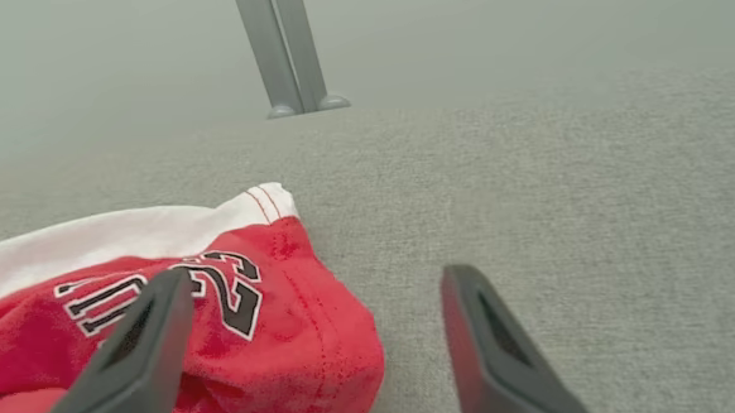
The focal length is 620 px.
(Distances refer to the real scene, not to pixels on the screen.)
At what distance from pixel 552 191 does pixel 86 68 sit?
2.234 feet

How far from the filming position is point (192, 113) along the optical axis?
80.0 centimetres

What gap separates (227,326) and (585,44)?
0.620 m

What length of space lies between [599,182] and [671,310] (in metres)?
0.080

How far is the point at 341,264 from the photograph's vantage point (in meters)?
0.269

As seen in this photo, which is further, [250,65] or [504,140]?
[250,65]

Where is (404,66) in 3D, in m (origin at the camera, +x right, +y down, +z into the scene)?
(0.042, -0.160, 0.741)

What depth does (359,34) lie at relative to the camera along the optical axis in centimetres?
72.3

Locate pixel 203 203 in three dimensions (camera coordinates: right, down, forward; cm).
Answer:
(-9.0, -0.1, 33.7)

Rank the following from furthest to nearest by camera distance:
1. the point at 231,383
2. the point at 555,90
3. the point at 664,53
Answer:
the point at 664,53, the point at 555,90, the point at 231,383

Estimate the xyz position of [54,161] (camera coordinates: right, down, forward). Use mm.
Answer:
(-239, -35, 457)

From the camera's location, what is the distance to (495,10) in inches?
27.29

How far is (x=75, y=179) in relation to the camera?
0.414m

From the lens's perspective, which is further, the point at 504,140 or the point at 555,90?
the point at 555,90

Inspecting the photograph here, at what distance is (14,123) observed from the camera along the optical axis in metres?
0.835

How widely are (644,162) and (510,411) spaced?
23.7 centimetres

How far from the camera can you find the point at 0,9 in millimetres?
739

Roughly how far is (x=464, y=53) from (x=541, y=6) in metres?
0.090

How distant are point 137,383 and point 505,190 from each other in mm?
234

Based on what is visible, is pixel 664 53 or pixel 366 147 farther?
pixel 664 53

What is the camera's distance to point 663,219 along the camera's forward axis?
0.840 feet

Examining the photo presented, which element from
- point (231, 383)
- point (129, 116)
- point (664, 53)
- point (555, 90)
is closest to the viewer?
point (231, 383)

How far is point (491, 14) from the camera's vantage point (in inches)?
27.42
